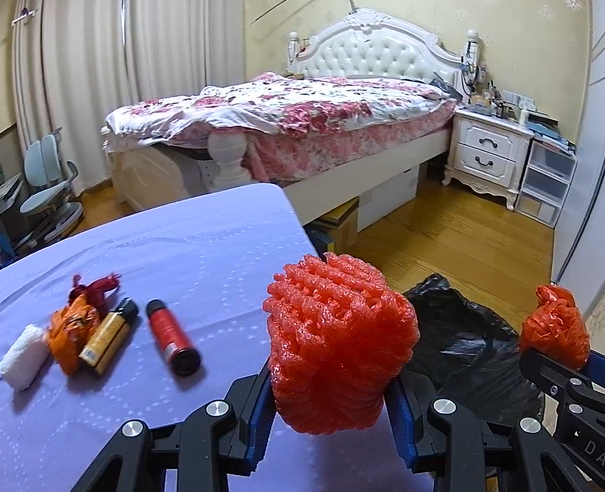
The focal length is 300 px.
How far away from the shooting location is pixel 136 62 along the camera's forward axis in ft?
6.728

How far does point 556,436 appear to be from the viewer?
0.063 metres

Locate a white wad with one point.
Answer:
(24, 358)

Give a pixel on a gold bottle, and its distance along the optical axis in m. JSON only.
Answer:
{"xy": [111, 336], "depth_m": 0.185}

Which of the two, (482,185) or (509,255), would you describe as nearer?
(509,255)

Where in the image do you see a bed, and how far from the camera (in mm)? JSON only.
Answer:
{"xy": [305, 115], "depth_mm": 789}

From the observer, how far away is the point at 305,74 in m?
2.643

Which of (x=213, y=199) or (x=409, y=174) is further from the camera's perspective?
(x=409, y=174)

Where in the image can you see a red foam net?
(336, 341)

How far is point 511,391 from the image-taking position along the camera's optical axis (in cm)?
26.9

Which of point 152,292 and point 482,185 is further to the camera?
point 482,185

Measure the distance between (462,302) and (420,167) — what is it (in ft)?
4.886

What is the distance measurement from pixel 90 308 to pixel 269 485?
19.1 centimetres

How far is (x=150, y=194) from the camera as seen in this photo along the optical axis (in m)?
1.320

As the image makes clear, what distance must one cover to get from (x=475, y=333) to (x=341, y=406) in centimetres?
35.9

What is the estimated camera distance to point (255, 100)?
3.092ft

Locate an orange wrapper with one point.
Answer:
[72,331]

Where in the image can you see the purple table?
(85,458)

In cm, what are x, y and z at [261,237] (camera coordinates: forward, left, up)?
(30.1, 4.2, 0.9)

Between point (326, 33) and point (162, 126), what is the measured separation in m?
2.275

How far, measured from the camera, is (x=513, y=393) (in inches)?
10.40

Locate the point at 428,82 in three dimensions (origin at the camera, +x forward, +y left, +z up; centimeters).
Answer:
(182.0, -89.7, 125.7)

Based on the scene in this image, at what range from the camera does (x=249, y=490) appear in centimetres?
11.1
